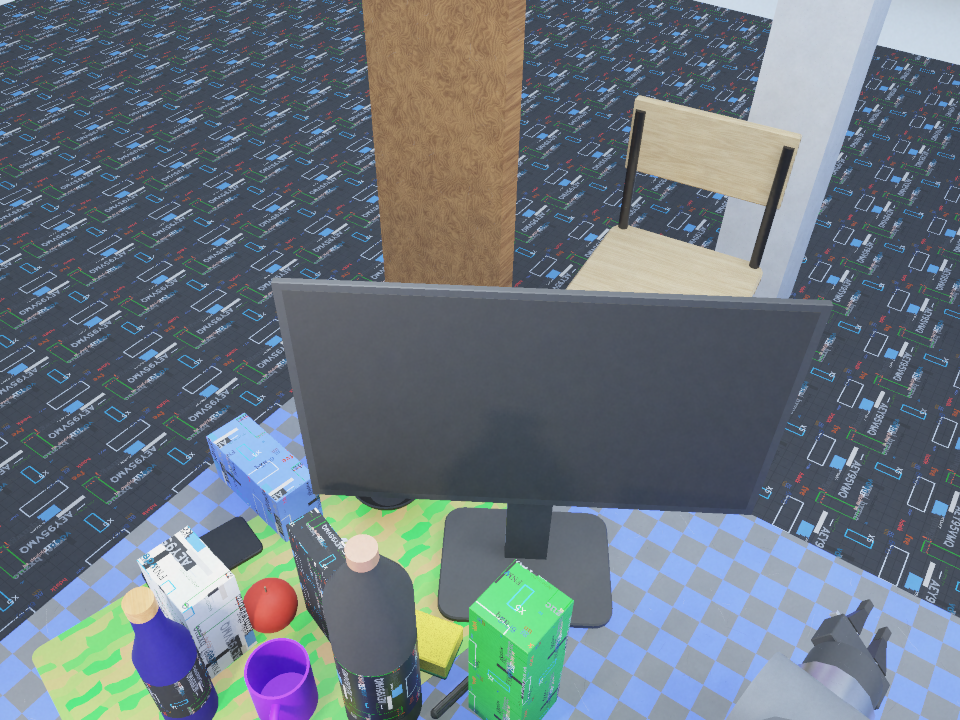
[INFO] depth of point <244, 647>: 100 cm
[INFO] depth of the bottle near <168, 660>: 84 cm
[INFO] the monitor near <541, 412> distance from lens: 89 cm
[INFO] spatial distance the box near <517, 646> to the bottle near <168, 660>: 35 cm
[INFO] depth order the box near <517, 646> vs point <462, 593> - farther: point <462, 593>
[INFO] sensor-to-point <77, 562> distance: 211 cm
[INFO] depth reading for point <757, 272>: 226 cm
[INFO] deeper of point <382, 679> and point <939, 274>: point <939, 274>
